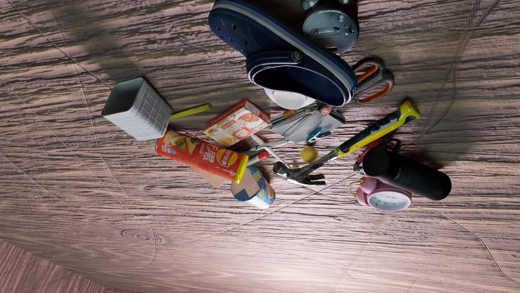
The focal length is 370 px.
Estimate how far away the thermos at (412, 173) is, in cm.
77.9
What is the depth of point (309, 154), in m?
0.844
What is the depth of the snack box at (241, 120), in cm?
83.2
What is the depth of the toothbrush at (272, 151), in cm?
91.4
